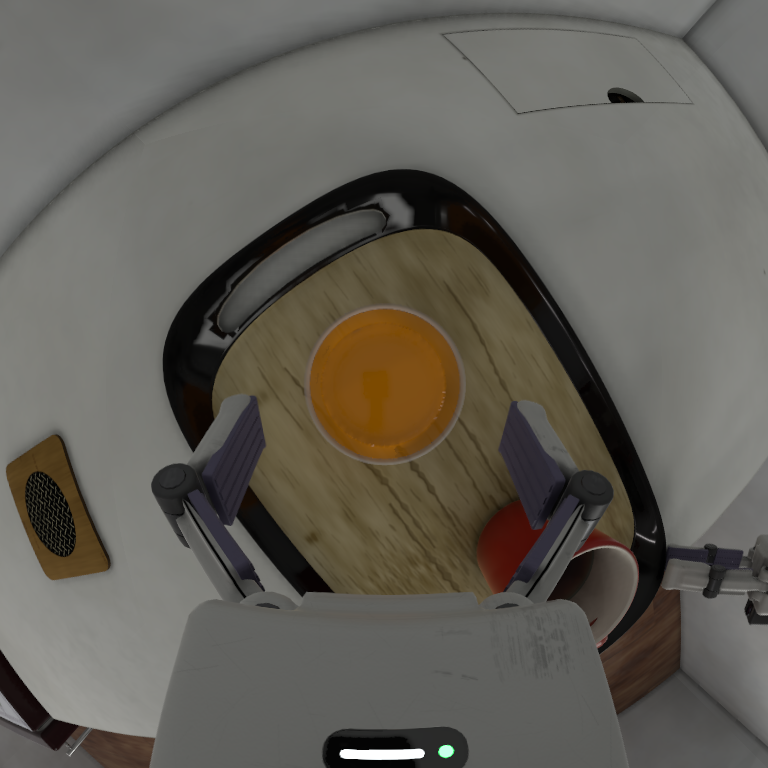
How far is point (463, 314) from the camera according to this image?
0.784 ft

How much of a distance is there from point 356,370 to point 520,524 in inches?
5.58

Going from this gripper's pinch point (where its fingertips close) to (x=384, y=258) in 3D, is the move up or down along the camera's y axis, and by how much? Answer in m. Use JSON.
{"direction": "up", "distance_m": 0.103}

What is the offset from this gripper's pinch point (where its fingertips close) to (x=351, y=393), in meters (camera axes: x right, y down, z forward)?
(-0.015, -0.011, 0.023)

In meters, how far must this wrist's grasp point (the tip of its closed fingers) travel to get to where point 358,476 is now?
0.113

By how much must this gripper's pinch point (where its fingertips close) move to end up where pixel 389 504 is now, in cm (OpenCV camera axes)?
(0.4, 6.9, 10.1)

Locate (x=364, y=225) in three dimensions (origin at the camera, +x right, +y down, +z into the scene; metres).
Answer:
(-0.014, -0.116, 0.242)

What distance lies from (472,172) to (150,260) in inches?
10.81

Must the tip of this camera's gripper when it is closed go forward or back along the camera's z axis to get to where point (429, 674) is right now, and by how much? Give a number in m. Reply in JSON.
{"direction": "back", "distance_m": 0.097}

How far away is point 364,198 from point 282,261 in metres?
0.075

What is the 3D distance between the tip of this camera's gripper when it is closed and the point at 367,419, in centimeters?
2.4

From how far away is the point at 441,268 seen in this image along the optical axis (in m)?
0.239

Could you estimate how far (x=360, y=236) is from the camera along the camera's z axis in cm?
24.2

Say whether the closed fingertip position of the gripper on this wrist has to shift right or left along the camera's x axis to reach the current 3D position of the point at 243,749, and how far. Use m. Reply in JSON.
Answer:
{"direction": "left", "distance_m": 0.019}

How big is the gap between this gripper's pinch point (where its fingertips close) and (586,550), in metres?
0.122

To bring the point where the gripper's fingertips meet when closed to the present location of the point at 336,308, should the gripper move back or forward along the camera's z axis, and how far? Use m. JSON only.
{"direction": "forward", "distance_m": 0.102}

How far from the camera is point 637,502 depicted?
23.4 centimetres

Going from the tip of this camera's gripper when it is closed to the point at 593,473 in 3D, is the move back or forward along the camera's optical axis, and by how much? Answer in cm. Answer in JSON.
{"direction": "back", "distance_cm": 4.3}

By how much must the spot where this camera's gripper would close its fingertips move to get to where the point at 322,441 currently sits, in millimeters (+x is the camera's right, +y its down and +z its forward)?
(-42, 24, 101)

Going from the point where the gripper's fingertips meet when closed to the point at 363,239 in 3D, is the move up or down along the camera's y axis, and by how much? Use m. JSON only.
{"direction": "up", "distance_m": 0.116}
